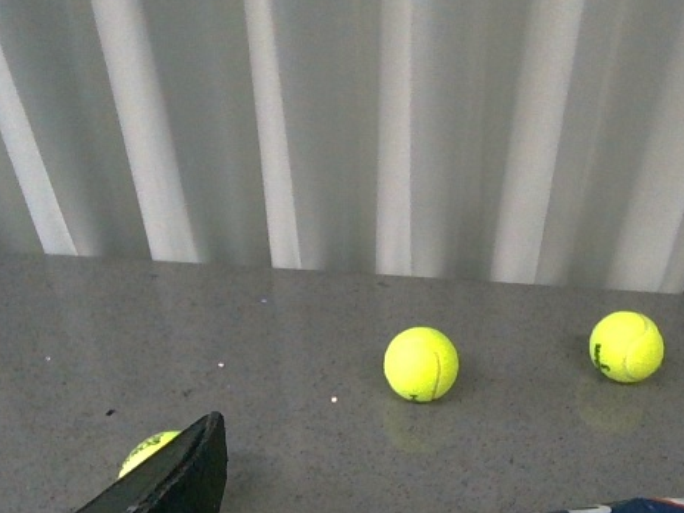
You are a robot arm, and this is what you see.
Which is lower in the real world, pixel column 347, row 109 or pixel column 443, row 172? pixel column 443, row 172
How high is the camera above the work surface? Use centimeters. 34.4
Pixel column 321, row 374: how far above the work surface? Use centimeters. 0.0
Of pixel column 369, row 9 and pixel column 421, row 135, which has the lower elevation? pixel column 421, row 135
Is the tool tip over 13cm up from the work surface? Yes
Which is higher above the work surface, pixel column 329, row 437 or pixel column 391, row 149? pixel column 391, row 149
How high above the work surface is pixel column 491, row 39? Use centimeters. 28.3
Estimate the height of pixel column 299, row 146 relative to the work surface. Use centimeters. 16.5
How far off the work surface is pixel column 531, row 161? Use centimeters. 16.0
